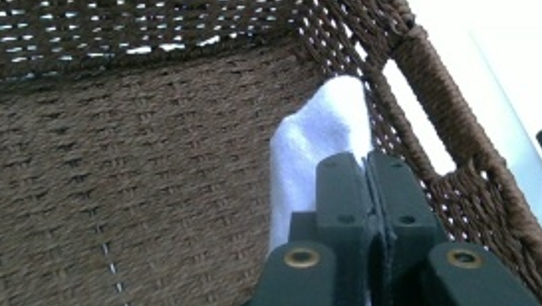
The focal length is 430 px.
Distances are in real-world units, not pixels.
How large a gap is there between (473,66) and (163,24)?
0.229m

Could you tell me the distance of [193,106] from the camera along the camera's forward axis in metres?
0.313

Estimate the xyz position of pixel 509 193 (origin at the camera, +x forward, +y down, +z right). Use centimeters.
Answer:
(20.7, 2.1, 12.2)

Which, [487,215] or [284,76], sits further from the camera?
[284,76]

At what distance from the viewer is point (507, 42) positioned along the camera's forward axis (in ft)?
1.348

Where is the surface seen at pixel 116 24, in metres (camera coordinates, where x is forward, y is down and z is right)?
(0.283, -0.080, -0.096)

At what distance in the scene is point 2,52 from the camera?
27.4 centimetres

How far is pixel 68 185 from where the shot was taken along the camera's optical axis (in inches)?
10.77

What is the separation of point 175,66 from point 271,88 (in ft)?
0.232

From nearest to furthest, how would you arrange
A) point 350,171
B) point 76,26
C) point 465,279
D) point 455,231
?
point 465,279, point 350,171, point 455,231, point 76,26

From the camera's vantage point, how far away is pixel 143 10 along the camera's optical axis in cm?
27.7

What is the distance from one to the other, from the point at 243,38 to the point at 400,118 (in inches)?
5.60

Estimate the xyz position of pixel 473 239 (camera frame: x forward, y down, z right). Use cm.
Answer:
(23.8, 5.0, 11.8)

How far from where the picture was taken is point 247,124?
0.317m

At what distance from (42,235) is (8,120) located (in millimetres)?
76

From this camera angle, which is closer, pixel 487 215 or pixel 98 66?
pixel 487 215

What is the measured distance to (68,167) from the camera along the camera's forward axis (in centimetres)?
27.7

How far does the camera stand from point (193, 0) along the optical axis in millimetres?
284

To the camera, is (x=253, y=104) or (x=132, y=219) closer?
(x=132, y=219)

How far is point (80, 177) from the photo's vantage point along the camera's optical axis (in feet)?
0.909

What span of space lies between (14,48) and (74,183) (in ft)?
0.285

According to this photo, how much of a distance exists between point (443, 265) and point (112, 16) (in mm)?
260

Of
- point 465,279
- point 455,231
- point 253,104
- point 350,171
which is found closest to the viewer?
point 465,279
